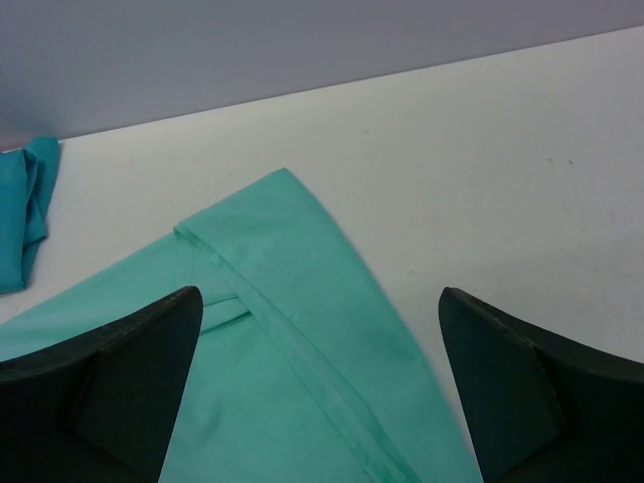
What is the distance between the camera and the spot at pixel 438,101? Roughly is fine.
44 centimetres
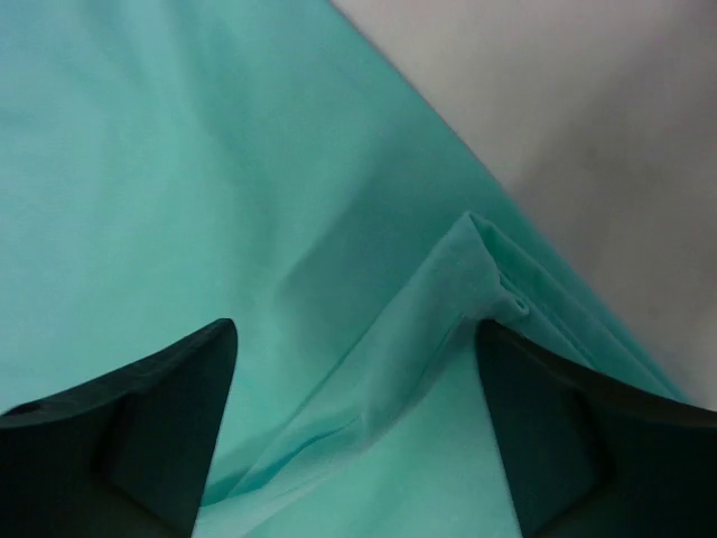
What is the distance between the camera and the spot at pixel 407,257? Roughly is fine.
15 centimetres
